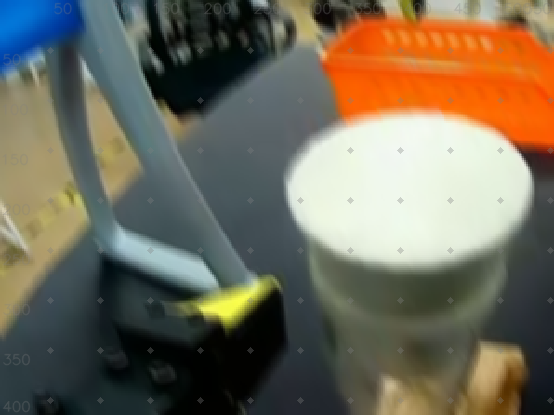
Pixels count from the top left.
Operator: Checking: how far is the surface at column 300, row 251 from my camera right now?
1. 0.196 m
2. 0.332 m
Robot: 2
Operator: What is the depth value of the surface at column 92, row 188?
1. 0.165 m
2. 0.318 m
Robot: 2
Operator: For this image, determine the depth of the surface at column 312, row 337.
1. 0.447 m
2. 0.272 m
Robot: 2
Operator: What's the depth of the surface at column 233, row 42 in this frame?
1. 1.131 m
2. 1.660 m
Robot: 2
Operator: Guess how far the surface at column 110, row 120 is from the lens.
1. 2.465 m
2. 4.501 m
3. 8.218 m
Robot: 1
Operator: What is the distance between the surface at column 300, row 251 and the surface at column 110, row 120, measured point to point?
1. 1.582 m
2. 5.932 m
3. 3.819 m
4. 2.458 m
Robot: 4
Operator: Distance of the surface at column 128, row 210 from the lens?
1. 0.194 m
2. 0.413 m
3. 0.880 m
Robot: 2
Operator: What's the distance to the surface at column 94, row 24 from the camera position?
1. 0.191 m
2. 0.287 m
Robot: 1
